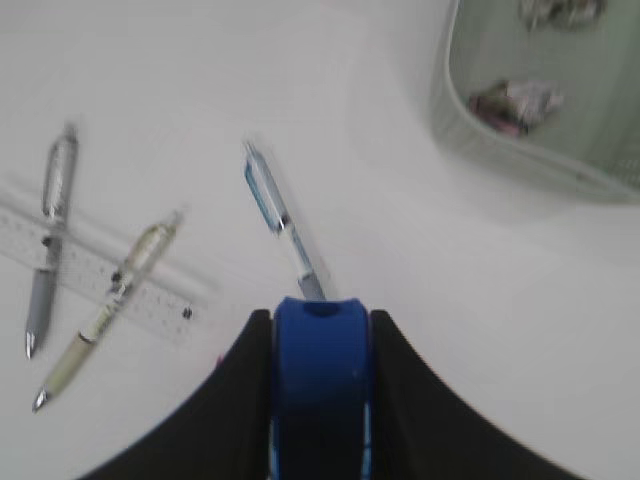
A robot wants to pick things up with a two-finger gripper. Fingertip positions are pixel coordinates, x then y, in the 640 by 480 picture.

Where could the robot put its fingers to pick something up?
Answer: [[21, 268], [73, 266]]

